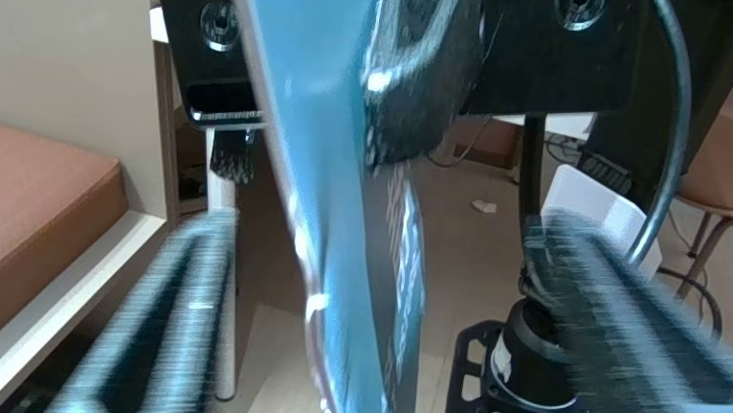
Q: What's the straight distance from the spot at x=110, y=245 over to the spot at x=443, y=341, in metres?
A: 0.786 metres
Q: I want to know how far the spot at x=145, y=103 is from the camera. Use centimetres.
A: 79.2 centimetres
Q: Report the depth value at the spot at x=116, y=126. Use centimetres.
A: 82.3 centimetres
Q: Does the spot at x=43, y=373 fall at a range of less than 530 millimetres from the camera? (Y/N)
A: N
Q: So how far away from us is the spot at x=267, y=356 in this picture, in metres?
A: 1.256 metres
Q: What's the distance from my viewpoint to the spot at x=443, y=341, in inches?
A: 53.7 inches
